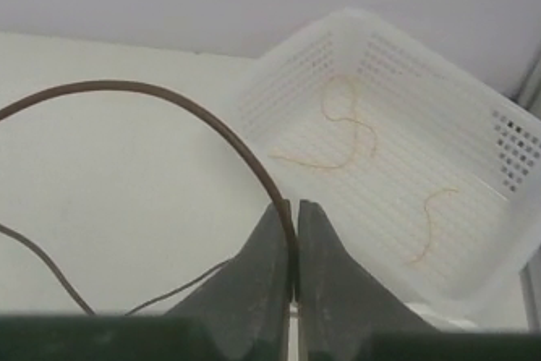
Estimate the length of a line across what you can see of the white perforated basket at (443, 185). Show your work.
True span: about 35.8 cm
Edges: (263, 57), (531, 253)
Apparent span = sqrt((531 - 263)^2 + (253 - 57)^2) = 332 px
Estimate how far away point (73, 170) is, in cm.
74.8
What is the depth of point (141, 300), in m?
0.659
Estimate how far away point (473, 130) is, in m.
0.769
